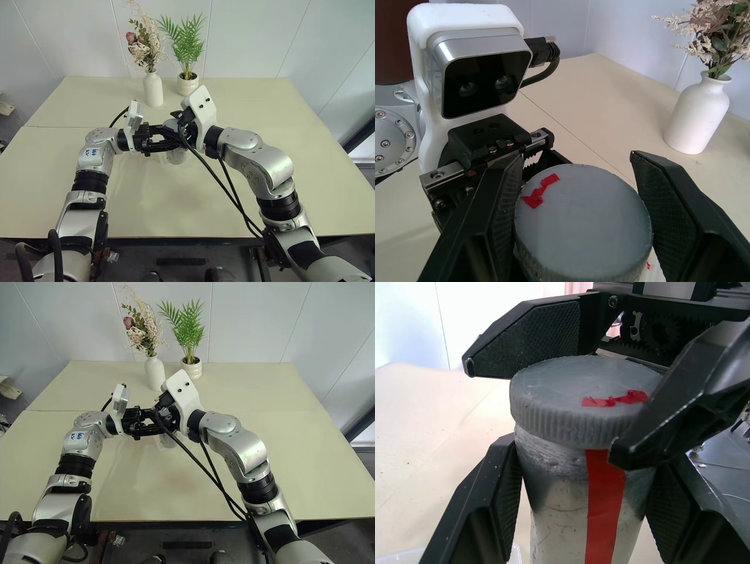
[INFO] camera depth of the jar at column 580, row 517 (cm): 7.1
[INFO] the point at column 574, row 353 to the jar at column 580, row 517 straight line (cm): 6.6
[INFO] depth diff the point at column 439, row 443 - the point at column 637, row 506 (cm): 30.0
